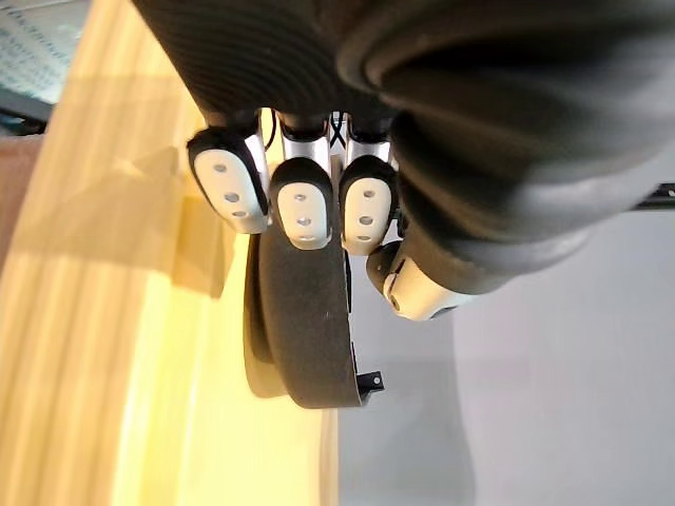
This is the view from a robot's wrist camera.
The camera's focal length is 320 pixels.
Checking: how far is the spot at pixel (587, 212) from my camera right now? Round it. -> 6cm
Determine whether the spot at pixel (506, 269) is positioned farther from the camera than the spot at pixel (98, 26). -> no
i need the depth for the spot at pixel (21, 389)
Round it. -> 9cm
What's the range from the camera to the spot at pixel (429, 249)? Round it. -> 8cm
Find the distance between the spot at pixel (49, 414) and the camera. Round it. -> 9cm
